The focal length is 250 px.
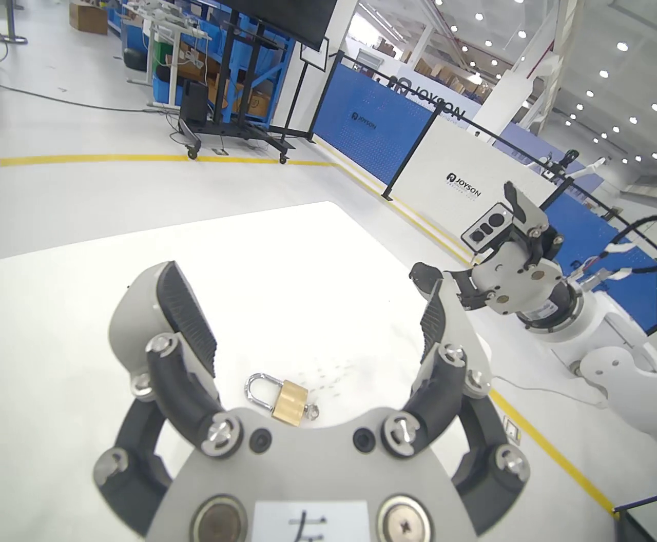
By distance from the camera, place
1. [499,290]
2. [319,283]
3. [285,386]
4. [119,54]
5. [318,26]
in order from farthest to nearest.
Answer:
[119,54] > [318,26] > [319,283] > [285,386] > [499,290]

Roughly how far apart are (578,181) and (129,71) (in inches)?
203.58

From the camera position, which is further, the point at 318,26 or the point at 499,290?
the point at 318,26

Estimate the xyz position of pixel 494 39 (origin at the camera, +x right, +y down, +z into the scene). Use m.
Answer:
(3.548, -4.693, 4.480)

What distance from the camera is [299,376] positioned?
1.071 ft

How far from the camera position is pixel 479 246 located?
0.33m

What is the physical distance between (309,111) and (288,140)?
53.8 cm

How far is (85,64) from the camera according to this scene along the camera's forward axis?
249.7 centimetres

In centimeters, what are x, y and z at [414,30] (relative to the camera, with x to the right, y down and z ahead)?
(218.3, -551.5, 521.7)

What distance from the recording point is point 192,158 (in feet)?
6.35

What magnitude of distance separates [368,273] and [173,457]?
0.46 metres

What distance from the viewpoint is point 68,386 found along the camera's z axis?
0.22 meters

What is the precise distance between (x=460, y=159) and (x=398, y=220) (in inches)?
34.65

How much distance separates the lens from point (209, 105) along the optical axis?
240.3cm

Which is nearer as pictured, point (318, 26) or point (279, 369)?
point (279, 369)

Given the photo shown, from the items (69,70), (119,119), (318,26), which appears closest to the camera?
(119,119)

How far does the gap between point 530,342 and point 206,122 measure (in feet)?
11.76

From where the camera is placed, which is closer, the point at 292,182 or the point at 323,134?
the point at 292,182

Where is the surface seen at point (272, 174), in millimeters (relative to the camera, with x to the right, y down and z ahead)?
(-439, -921, 2326)

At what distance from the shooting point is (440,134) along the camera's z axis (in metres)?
2.60

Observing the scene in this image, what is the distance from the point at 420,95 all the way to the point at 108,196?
3.06 meters

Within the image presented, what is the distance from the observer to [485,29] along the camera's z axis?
14.322 feet

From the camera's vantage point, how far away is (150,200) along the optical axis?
143.8 centimetres
